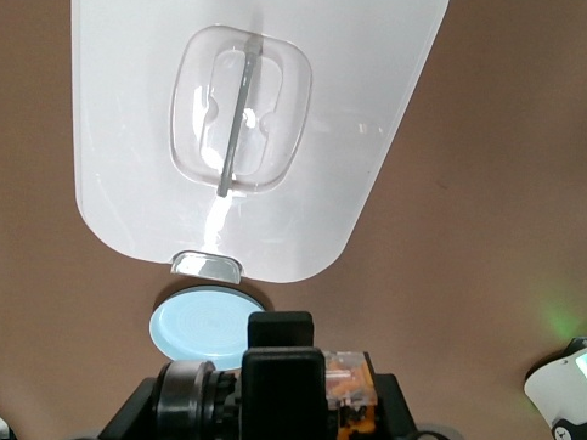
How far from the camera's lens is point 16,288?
662 mm

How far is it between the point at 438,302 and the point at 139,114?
1.704 ft

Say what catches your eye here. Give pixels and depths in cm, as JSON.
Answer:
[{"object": "large white rounded-rectangular plastic box", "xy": [274, 1], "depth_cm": 29.9}, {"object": "orange switch", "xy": [342, 395], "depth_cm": 13.4}, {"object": "round blue plate", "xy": [201, 322], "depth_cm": 69.8}]

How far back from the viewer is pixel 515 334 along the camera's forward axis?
2.451ft

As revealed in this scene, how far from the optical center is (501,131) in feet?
1.730

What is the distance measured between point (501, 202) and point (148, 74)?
1.486ft

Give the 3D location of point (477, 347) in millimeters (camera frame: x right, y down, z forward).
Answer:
(301, 208, 762)

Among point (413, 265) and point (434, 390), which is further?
point (434, 390)

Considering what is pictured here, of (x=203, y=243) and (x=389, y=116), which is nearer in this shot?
(x=389, y=116)

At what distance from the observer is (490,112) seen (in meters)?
0.514

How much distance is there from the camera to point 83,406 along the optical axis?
84.7 centimetres

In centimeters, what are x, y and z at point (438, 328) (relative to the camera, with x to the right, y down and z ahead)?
(22.7, 17.0, 73.2)

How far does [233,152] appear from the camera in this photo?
0.357m

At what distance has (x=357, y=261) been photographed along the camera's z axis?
64.2 centimetres

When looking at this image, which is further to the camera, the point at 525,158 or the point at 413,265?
the point at 413,265

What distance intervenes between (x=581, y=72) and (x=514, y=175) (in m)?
0.132

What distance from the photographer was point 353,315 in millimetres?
709

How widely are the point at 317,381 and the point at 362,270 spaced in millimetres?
532
